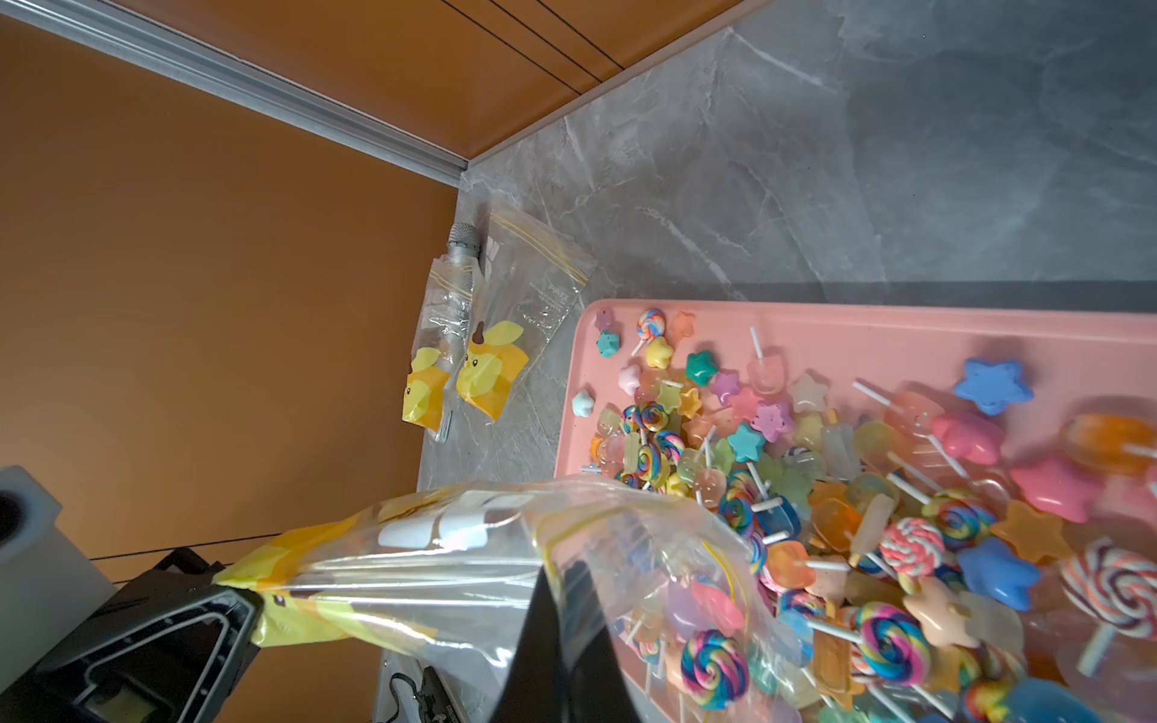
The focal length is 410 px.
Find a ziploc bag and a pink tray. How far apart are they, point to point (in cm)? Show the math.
Ziploc bag: pixel (540, 267), depth ≈ 42.9 cm
Pink tray: pixel (922, 355), depth ≈ 20.0 cm
Difference across the image ≈ 22.1 cm
Depth difference = 42.9 − 20.0 = 22.9 cm
Distance = √(difference across the image² + depth difference²) = √(22.1² + 22.9²) = 31.8 cm
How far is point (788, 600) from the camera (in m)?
0.21
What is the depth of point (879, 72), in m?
0.23
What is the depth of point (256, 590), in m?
0.17
